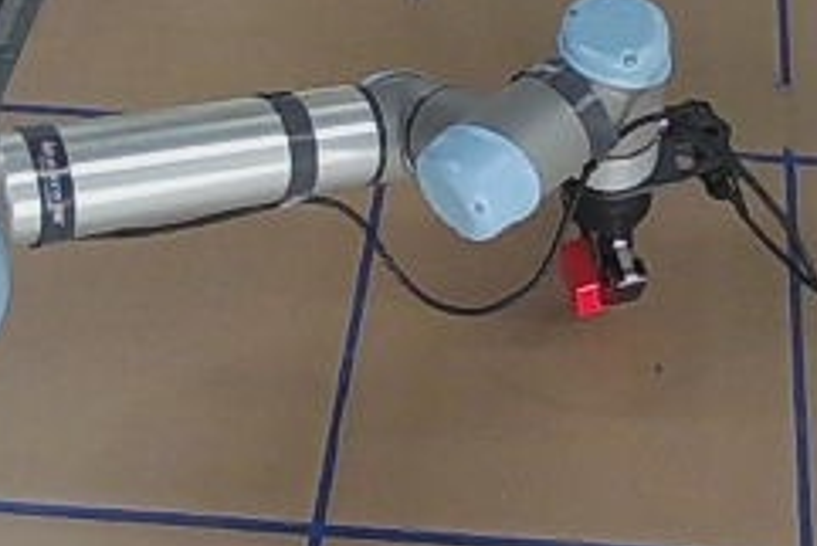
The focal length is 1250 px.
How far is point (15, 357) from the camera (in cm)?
111.5
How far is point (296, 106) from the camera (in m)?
0.866
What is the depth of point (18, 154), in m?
0.755
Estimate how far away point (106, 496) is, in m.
1.039
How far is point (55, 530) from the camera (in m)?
1.023
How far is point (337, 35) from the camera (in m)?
1.331
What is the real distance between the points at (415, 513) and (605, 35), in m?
0.445
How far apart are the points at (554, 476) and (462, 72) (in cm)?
44.9
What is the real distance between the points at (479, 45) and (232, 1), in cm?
27.7
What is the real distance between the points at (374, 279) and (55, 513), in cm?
33.0
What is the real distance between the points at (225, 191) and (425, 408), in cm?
33.4
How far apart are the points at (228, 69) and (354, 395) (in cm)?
40.6
